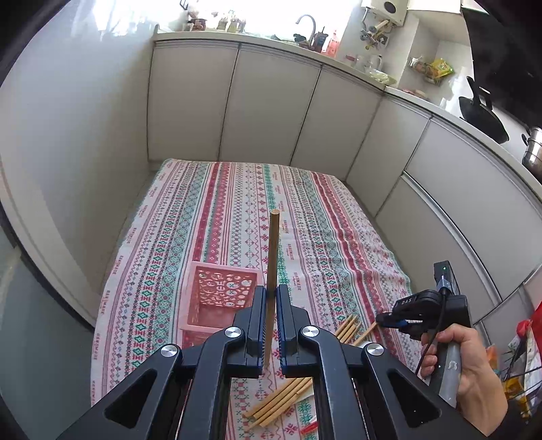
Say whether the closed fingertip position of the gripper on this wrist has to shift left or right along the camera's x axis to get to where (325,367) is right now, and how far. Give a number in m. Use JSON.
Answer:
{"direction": "right", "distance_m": 0.017}

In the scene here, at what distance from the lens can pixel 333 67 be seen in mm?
746

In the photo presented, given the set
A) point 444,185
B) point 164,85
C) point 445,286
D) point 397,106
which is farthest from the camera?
point 397,106

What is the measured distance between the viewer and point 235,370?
0.207 feet

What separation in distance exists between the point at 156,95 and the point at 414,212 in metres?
1.318

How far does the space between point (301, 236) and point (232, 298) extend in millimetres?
234

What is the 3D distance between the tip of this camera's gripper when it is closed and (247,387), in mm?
185

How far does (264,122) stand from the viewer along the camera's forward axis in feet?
3.076

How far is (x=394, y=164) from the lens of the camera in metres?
0.879

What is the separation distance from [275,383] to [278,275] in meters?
0.184

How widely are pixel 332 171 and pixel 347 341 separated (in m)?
1.136

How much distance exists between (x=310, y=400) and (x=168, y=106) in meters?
1.158

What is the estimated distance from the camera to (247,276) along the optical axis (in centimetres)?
23.1

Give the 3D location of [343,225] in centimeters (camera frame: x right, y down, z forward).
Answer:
(18.2, -3.0, 51.5)

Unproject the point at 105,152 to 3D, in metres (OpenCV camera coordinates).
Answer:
(-0.554, -0.282, 0.485)

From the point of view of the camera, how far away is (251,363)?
6.4cm

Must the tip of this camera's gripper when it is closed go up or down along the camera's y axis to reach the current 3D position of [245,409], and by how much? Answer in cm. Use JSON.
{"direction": "down", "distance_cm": 18.1}

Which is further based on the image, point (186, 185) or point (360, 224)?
point (360, 224)

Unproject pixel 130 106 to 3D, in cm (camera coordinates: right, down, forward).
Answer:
(-57.0, -52.7, 56.8)

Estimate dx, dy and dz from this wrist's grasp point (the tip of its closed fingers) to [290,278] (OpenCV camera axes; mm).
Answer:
(31, 36, 227)

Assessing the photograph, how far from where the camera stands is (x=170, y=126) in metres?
0.849

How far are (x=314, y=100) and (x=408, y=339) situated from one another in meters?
1.067

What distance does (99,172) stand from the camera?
18.63 inches

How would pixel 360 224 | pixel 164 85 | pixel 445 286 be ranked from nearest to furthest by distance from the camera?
pixel 445 286 → pixel 360 224 → pixel 164 85

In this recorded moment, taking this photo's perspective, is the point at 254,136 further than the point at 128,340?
Yes

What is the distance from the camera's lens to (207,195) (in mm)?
466

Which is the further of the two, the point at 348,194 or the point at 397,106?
the point at 397,106
